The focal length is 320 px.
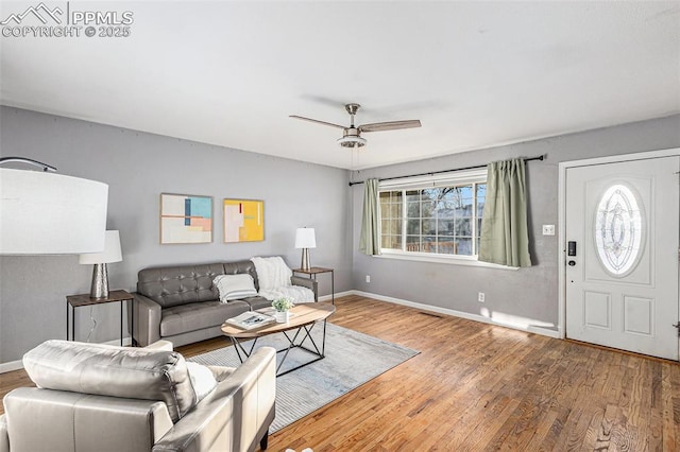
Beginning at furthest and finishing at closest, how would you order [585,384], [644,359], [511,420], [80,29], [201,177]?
1. [201,177]
2. [644,359]
3. [585,384]
4. [511,420]
5. [80,29]

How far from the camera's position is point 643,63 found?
7.27 ft

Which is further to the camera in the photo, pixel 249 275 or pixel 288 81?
pixel 249 275

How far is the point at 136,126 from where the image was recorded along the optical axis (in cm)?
369

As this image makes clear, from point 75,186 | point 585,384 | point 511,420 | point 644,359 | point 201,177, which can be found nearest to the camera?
point 75,186

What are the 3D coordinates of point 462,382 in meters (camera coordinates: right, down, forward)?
(1.09, 1.39, 2.83)

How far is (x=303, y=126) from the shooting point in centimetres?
365

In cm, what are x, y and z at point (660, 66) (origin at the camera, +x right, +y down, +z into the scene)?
(228, -114, 226)

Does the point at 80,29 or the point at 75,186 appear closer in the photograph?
the point at 75,186

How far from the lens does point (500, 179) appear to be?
4301mm

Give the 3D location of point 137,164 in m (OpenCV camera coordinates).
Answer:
(-2.43, -0.73, 3.82)

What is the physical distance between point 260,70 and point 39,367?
6.95ft

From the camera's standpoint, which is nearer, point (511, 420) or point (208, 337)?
point (511, 420)

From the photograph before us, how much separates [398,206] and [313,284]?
87.6 inches

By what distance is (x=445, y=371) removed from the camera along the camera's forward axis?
3.03 meters

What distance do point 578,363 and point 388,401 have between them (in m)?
2.12

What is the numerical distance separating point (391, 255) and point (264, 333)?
3501 millimetres

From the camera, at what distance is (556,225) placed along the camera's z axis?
12.9 ft

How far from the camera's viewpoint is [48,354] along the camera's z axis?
1284mm

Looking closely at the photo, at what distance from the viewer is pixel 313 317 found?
3.09 metres

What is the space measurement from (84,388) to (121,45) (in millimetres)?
1976

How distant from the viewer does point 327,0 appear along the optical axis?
1610 millimetres

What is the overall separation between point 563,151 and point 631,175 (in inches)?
28.1
